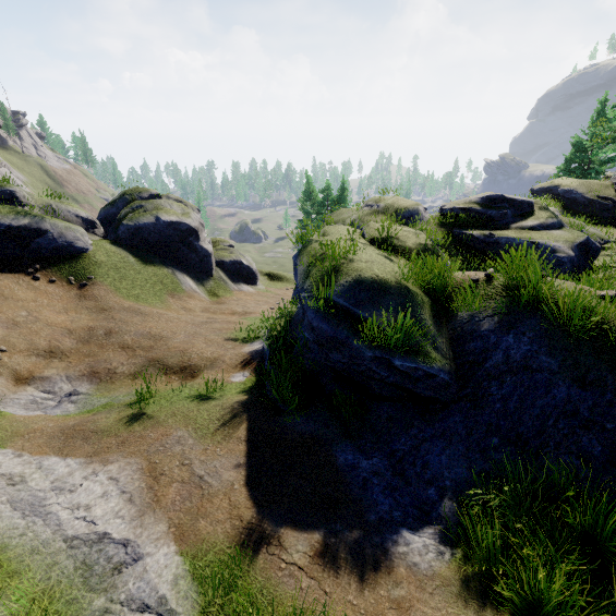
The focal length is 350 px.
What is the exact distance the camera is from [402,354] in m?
6.04

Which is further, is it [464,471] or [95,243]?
[95,243]

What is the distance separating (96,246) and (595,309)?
1915cm

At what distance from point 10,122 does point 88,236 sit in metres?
76.1

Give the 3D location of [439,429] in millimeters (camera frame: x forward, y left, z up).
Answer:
(6299, -2360, -2157)

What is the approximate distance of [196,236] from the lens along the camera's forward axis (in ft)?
72.4

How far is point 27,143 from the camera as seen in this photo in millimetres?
74610

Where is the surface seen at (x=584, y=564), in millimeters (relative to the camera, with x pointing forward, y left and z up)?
(4330, -3366, -3108)

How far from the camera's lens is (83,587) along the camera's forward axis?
14.5 feet

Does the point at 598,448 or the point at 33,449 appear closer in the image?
the point at 598,448

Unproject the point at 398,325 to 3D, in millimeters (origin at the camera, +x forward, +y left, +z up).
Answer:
(6286, -1627, -307)

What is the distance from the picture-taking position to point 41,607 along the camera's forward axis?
152 inches

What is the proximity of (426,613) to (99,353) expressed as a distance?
11.6 m

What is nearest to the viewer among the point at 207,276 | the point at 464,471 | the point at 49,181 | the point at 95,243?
the point at 464,471

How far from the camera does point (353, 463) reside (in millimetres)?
6298

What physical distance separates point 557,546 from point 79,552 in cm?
628

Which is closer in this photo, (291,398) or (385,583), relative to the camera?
(385,583)

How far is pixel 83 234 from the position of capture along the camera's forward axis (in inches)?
639

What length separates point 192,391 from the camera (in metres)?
9.03

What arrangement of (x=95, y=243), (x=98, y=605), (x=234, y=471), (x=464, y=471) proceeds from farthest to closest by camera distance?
(x=95, y=243), (x=234, y=471), (x=464, y=471), (x=98, y=605)

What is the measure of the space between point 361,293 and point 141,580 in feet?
17.7

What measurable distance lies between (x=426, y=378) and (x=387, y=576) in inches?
117

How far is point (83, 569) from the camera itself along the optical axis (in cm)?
463
